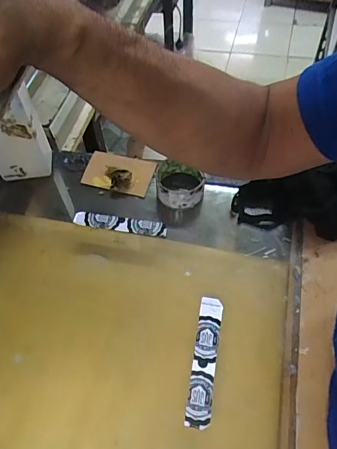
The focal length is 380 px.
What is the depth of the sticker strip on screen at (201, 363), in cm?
52.1
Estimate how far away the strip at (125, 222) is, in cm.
64.6
